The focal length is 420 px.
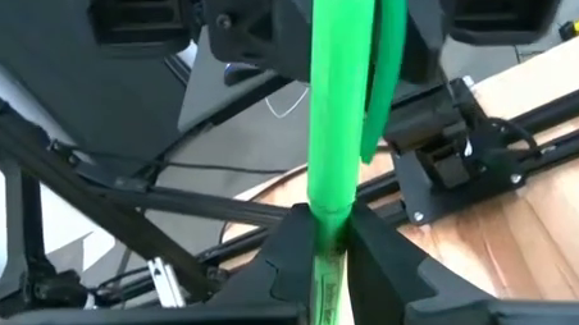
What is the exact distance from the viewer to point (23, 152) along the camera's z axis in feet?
1.379

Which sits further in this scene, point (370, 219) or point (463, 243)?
point (463, 243)

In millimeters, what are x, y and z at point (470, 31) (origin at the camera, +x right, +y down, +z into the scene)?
(79, -57, 179)

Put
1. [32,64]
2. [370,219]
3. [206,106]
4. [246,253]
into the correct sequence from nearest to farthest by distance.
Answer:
[370,219] → [246,253] → [206,106] → [32,64]

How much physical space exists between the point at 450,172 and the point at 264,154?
198.8 centimetres

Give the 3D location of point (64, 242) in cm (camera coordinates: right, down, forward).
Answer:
(-166.8, 59.3, 309.3)

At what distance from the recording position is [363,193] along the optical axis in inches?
21.14

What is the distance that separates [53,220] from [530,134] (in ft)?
10.440

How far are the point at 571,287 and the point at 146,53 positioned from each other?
385 millimetres

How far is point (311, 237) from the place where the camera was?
0.086 m

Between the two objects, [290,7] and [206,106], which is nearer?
[290,7]

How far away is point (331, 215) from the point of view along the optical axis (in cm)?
9.9

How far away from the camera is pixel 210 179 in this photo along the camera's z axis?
8.487ft

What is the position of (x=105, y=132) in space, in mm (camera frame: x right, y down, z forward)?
(-1278, -211, 2888)

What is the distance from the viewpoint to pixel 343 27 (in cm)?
7.8

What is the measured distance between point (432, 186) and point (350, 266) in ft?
1.332

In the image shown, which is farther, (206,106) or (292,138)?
(292,138)

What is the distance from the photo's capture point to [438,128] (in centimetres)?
38.9

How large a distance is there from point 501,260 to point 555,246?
4.9cm

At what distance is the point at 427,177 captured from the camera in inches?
19.10

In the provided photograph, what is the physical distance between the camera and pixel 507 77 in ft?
1.835

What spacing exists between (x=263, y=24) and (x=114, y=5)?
0.203 ft

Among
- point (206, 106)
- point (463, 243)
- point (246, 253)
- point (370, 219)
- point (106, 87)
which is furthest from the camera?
point (106, 87)
